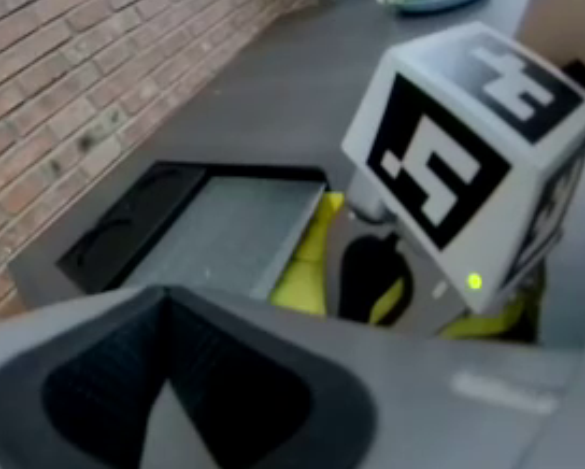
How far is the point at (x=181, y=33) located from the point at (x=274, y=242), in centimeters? Around 77.7 centimeters, point to point.
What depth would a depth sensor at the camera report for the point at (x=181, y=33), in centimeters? The point at (x=181, y=33) sits about 76.4 centimeters away.
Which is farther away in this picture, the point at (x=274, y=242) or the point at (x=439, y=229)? The point at (x=274, y=242).
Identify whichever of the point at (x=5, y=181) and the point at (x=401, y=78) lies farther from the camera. The farther one is the point at (x=5, y=181).
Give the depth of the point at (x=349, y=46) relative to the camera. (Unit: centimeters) Estimated at 69.3 centimeters.
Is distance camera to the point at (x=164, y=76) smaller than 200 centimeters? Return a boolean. true
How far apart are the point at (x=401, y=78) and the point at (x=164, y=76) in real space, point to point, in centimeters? The distance is about 81.6 centimeters.
